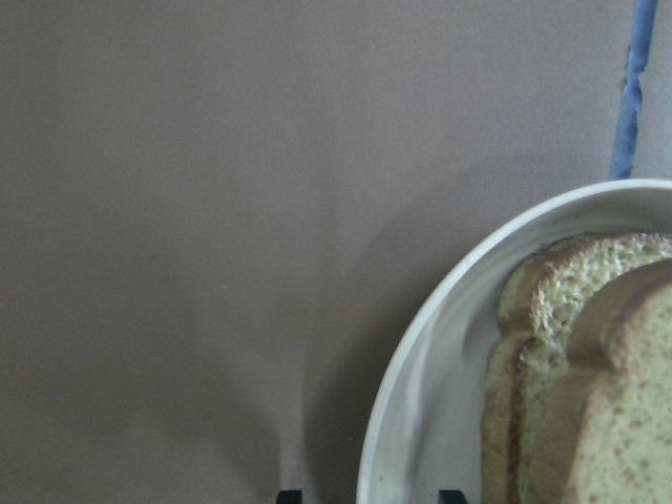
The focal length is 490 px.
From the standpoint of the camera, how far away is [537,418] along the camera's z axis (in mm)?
147

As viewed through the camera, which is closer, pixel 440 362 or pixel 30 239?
pixel 30 239

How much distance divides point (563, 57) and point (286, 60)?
0.343ft

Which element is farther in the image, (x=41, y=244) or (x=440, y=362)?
(x=440, y=362)

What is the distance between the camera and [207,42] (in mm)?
154

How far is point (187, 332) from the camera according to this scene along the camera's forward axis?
15.4 centimetres

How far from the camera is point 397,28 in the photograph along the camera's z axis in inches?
6.60

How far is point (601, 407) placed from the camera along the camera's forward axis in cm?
12.3

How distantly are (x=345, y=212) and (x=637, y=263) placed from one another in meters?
0.10

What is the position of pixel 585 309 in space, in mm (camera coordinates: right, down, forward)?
(70, 15, 137)

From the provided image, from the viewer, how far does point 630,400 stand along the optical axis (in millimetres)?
123

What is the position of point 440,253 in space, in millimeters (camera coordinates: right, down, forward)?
(37, 0, 173)

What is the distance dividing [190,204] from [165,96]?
0.112ft

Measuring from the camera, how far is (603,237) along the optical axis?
0.16 metres

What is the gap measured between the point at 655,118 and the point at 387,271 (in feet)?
0.42

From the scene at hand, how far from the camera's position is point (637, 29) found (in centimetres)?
19.0

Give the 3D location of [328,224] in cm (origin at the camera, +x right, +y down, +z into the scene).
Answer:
(-0.3, -1.0, 16.3)

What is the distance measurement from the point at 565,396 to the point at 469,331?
0.133 feet

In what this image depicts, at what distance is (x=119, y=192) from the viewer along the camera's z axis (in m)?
0.15

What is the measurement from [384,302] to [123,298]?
0.276ft
